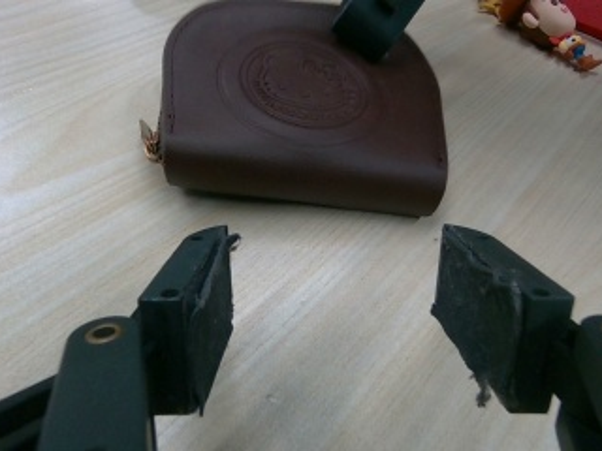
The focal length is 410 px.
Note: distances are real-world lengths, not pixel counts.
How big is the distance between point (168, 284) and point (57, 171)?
11.0cm

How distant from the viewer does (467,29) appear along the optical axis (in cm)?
26.8

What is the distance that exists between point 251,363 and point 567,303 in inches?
3.18

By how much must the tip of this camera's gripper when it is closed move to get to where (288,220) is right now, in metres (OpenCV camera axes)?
(-0.015, -0.009, 0.036)

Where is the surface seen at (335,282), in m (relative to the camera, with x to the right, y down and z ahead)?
(0.012, 0.019, 0.136)

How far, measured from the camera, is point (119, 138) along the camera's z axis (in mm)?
164

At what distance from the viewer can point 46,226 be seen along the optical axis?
0.440 feet

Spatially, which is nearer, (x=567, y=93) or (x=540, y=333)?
(x=540, y=333)

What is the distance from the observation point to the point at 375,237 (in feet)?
0.491

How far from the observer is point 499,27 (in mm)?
277

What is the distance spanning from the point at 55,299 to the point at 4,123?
8.7 centimetres

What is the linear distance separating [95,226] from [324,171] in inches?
3.15

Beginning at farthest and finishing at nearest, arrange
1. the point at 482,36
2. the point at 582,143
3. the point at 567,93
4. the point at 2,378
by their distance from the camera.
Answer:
the point at 482,36
the point at 567,93
the point at 582,143
the point at 2,378

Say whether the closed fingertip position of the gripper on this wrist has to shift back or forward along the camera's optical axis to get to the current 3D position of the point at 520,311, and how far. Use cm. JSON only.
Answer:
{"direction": "back", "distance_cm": 4.8}

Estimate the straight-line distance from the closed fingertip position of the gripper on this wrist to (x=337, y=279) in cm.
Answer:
2.6

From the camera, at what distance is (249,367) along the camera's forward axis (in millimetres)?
115

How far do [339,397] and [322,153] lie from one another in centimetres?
7.9

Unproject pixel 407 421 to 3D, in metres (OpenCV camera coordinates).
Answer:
(0.029, 0.054, 0.112)

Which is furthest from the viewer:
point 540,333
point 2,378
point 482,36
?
point 482,36

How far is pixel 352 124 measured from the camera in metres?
0.149

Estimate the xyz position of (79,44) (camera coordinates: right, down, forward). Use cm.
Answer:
(-10.9, -9.0, 20.1)

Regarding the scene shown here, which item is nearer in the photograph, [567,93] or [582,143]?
[582,143]

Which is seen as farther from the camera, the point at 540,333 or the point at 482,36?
the point at 482,36

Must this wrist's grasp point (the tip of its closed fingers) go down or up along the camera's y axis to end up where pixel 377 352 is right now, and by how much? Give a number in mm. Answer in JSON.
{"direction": "down", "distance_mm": 31}

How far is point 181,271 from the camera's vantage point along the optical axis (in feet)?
0.234

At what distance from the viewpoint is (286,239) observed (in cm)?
14.4

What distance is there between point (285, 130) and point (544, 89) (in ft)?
0.581
